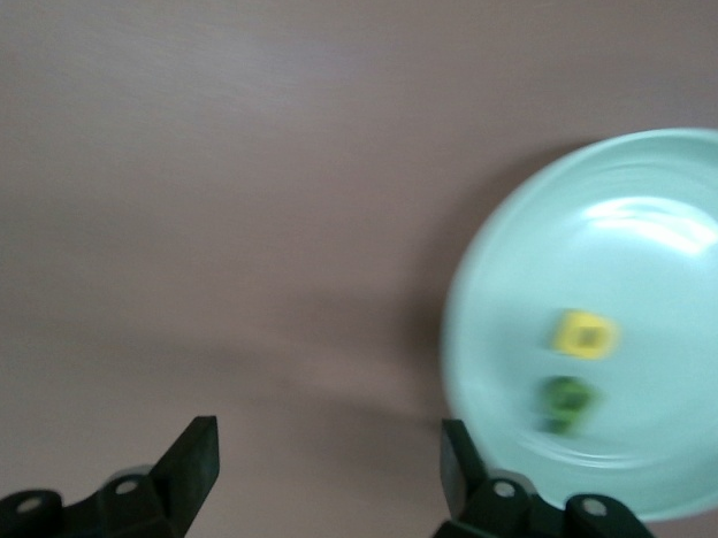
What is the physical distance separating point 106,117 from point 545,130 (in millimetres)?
223

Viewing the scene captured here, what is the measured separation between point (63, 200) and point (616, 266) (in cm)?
29.0

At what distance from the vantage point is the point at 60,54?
220 mm

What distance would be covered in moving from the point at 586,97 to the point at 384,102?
101mm

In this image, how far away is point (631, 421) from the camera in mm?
245

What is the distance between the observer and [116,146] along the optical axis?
22.7 centimetres

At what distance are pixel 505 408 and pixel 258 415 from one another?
0.451 ft

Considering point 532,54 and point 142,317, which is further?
point 142,317

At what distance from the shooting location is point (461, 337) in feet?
0.748

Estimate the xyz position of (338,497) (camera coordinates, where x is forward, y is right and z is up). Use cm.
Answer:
(25.8, -1.2, -13.4)

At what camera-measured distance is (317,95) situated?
0.731ft

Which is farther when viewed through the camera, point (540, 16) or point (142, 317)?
point (142, 317)

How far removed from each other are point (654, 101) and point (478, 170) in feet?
0.310

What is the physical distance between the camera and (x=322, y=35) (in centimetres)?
21.8

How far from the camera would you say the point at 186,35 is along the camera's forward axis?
0.717 ft

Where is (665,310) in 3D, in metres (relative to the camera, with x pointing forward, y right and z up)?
(0.234, 0.164, -0.022)

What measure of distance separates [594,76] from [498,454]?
0.202 m

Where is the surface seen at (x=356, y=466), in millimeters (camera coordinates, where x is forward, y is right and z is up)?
(255, -2, -114)

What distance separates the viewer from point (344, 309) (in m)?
0.240

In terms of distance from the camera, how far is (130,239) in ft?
0.770
